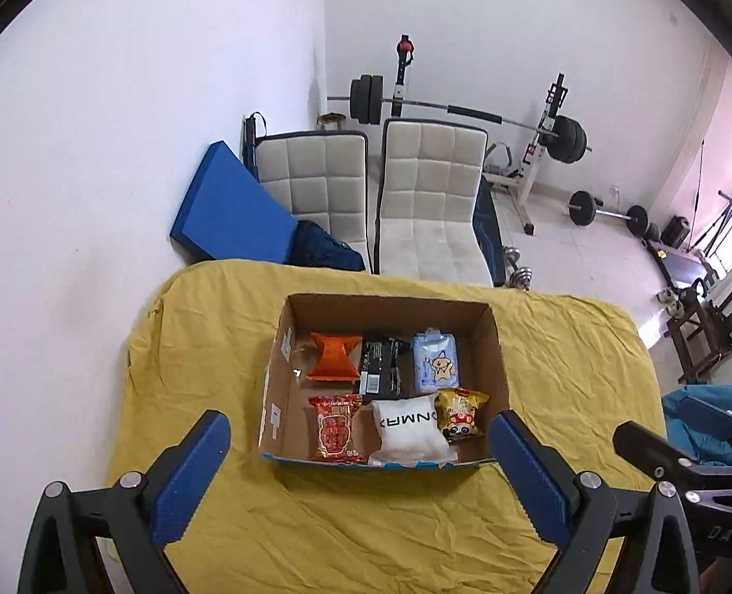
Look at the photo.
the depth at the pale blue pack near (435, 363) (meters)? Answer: 0.495 m
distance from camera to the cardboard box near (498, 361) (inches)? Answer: 17.2 in
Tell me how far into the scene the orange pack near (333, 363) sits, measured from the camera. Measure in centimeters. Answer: 48.0 cm
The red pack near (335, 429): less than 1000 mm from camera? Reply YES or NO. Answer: YES
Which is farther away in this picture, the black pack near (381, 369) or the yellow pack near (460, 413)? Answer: the black pack
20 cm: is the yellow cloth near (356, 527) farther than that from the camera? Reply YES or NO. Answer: YES
